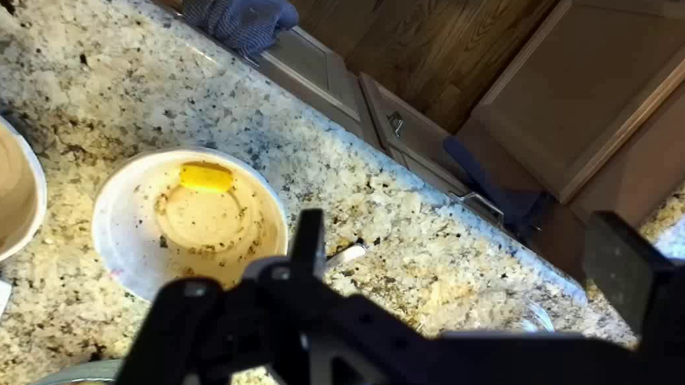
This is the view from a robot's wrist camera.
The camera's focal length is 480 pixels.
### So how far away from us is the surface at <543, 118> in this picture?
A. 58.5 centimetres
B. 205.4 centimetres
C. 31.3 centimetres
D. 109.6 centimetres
D

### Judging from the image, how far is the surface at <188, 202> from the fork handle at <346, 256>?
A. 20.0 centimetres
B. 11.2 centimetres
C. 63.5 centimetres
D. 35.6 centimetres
A

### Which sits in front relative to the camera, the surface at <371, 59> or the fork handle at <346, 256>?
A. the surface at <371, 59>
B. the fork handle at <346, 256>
B

